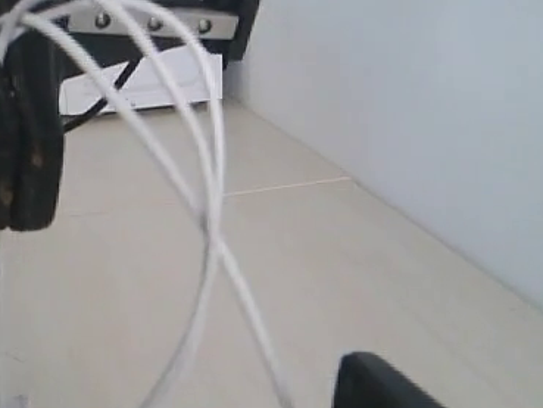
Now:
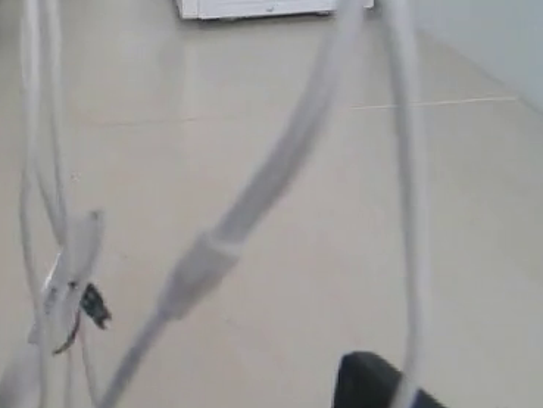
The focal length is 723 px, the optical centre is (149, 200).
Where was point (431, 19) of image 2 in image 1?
[273, 110]
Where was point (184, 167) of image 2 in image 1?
[67, 264]
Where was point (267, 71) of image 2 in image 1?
[134, 165]
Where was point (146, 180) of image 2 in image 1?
[32, 281]
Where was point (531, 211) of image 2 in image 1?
[367, 282]
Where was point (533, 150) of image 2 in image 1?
[364, 227]
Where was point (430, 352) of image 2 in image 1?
out of view
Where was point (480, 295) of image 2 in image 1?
[331, 362]
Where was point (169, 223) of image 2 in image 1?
[58, 321]
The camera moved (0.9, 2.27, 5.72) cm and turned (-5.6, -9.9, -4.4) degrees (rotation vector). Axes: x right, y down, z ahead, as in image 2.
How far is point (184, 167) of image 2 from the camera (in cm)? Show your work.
In image 1: (67, 264)
Lens distortion: small
Without the rotation = (67, 264) rotated by (5.6, 9.9, 4.4) degrees = (190, 191)
Parallax in y = 191 - 167 = 24 px
Pixels from centre = 191 - 200 = -9 px
Depth = (focal length * move down - pixels from centre * move ahead) / parallax = (723 * 2.27 - (-9) * 5.72) / 24 = (1641.21 - (-51.48)) / 24 = 1692.69 / 24 = 70.5 cm
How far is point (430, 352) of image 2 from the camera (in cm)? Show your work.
In image 1: out of view, so can't triangulate
Depth: about 44.3 cm
